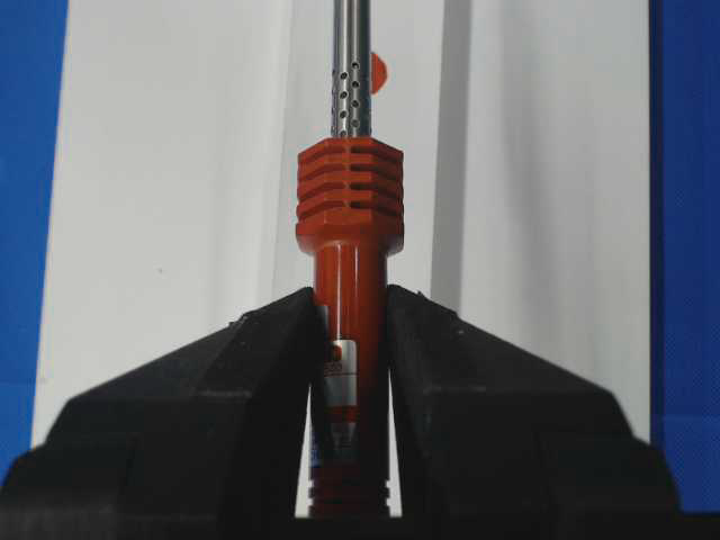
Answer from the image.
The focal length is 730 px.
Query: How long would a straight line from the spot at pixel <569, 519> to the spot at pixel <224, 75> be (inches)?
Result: 9.7 inches
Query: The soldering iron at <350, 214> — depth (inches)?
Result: 6.0 inches
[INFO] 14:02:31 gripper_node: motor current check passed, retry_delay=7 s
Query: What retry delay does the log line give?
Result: 7 s
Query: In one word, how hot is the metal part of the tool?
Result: Unknown
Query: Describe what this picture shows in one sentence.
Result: Two black gripper fingers hold a red-handled tool with a perforated metal shaft, resembling a soldering iron, over a white surface with blue on both sides.
